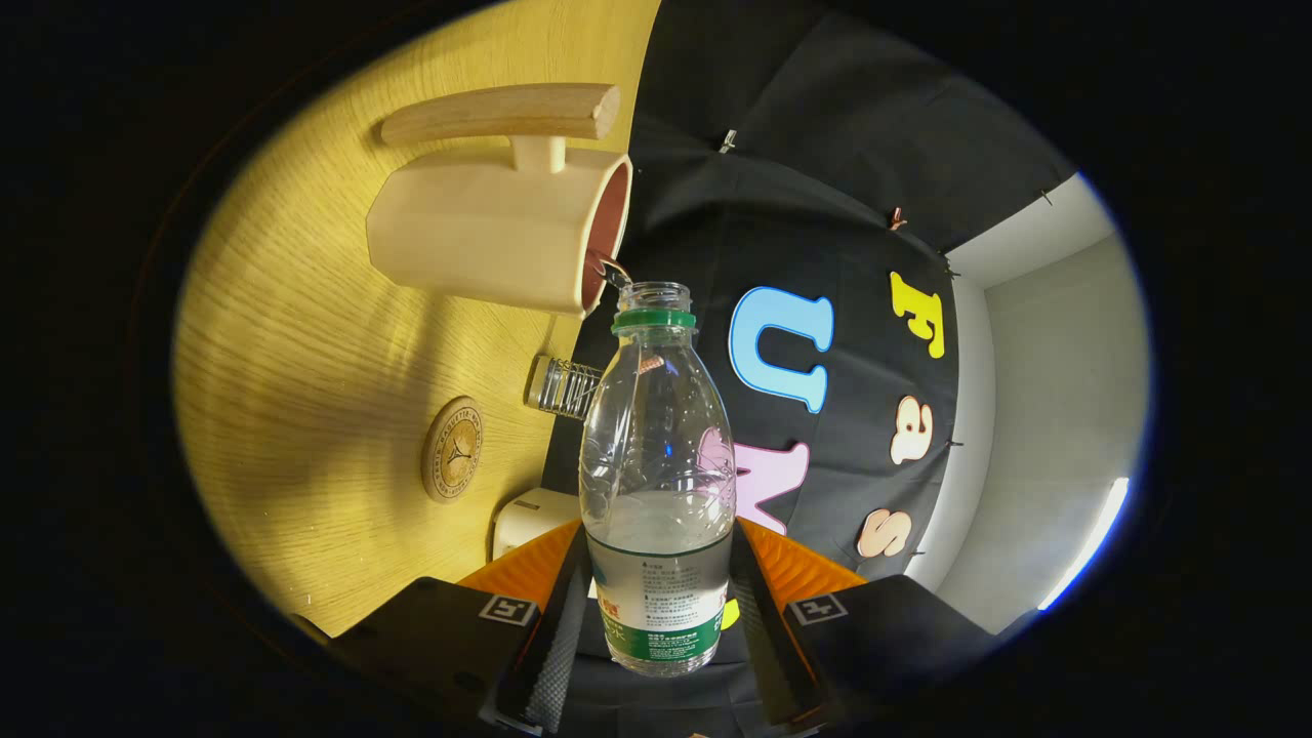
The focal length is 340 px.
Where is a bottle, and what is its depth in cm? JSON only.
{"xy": [656, 483], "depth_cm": 10.2}
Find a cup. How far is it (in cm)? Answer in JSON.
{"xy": [503, 231], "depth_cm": 9.7}
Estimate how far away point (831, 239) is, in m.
0.902
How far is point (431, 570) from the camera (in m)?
0.174
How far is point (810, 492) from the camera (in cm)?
77.8
